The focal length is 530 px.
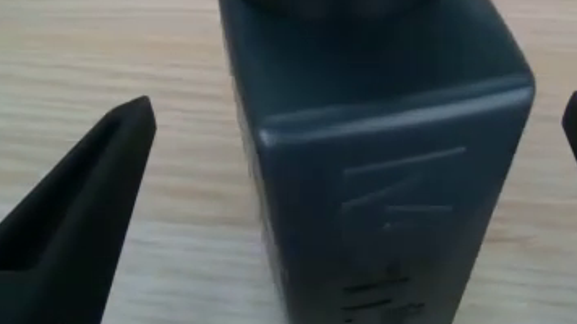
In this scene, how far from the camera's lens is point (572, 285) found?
0.14m

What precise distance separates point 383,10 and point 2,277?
2.48 inches

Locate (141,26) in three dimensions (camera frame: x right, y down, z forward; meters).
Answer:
(-0.063, -0.058, 0.229)

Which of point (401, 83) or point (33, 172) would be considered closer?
point (401, 83)

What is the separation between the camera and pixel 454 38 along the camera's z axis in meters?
0.07

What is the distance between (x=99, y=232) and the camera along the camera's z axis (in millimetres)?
93

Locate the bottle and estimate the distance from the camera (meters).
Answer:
[365,216], 0.072 meters

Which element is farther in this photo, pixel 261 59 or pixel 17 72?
pixel 17 72

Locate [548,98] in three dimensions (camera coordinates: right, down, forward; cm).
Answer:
(9.5, -2.3, 18.7)

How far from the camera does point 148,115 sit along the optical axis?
11.7 cm

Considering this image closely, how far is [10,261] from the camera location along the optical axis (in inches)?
3.18

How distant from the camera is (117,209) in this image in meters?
0.10

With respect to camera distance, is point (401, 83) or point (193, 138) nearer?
point (401, 83)

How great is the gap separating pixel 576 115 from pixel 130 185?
95 mm

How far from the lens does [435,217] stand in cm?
7.5

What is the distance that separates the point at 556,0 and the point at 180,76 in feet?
0.54

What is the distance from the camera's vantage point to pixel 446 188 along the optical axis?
7.0 centimetres

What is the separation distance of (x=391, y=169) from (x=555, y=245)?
0.11 m
